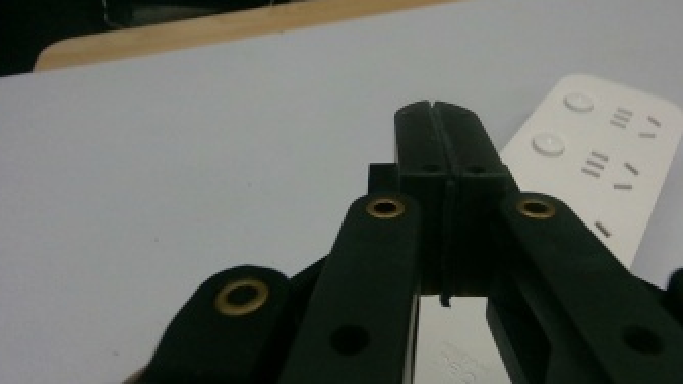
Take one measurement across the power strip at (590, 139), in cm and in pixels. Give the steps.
Physical size ≈ 7.4 cm
Edges: (542, 104), (659, 191)
Size in pixels = √((659 - 542)² + (191 - 104)²) = 146 px
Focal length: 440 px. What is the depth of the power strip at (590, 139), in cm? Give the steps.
Depth = focal length · physical size / size in pixels = 440 · 7.4 / 146 = 22.3 cm
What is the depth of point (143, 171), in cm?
24.7
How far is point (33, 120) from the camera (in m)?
0.283
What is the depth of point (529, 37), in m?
0.363
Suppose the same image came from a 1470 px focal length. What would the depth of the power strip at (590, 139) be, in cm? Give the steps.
Depth = focal length · physical size / size in pixels = 1470 · 7.4 / 146 = 74.5 cm
